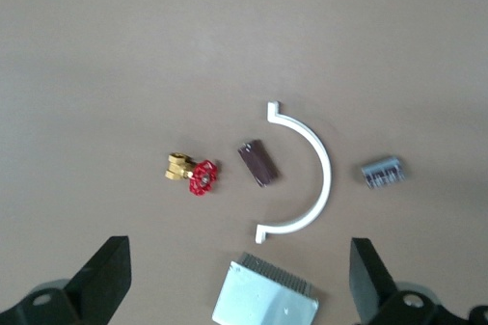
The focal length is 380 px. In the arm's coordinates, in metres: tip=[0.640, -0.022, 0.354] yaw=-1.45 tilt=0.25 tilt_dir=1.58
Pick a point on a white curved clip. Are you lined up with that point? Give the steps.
White curved clip: at (286, 228)
Going straight down, the gripper lands at: (318, 148)
Gap right in the image ≈ -0.045 m
Gap up in the image ≈ -0.111 m
Image right, in the arm's axes = (cos(yaw), sin(yaw)) = (cos(-1.45), sin(-1.45)) = (0.121, -0.993)
Image up, in the arm's axes = (-sin(yaw), cos(yaw)) = (0.993, 0.121)
Move = gap right × image right + gap up × image up = -0.045 × (0.121, -0.993) + (-0.111) × (0.993, 0.121) = (-0.116, 0.031) m
Target = tip + move = (0.640, -0.022) + (-0.116, 0.031) = (0.524, 0.009) m
Distance to move = √((-0.116)² + 0.031²) = 0.120 m
Lined up (within 0.02 m)? 0.120 ≥ 0.02, so no
